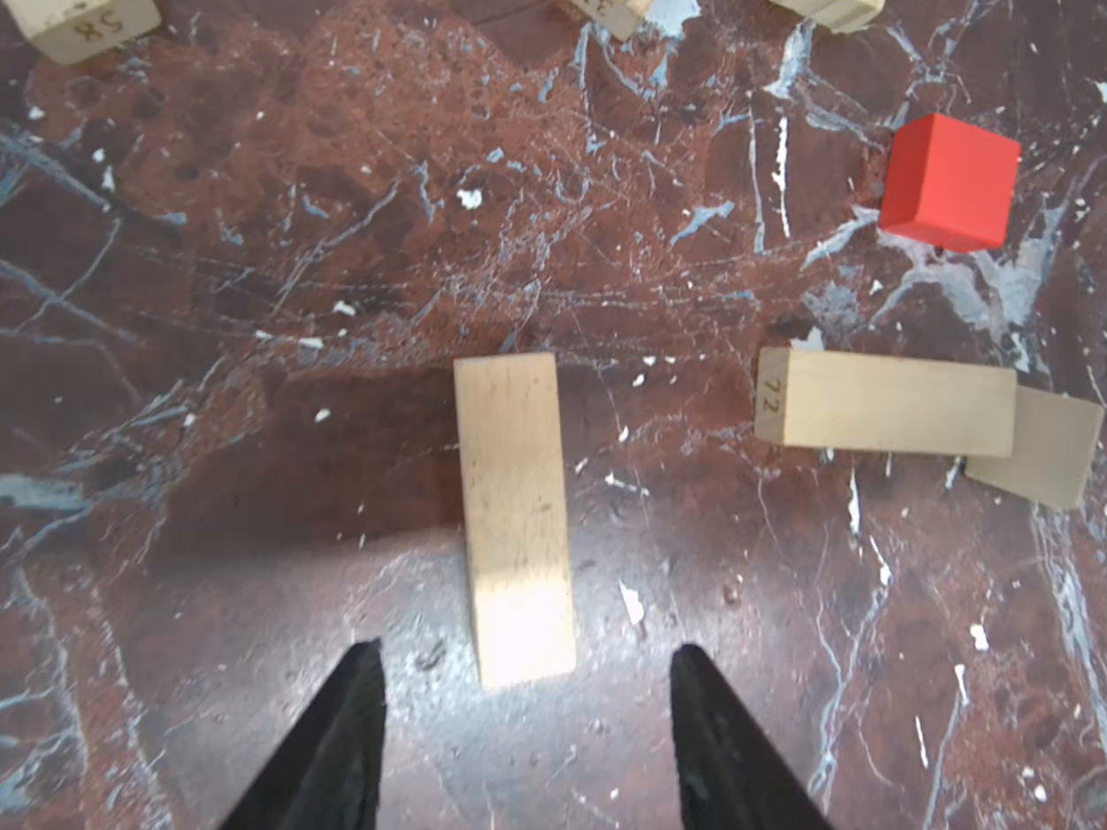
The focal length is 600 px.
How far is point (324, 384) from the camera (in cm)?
15.1
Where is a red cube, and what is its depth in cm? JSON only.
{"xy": [953, 163], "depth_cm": 17.0}
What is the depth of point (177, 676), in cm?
14.5
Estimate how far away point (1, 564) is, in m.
0.138
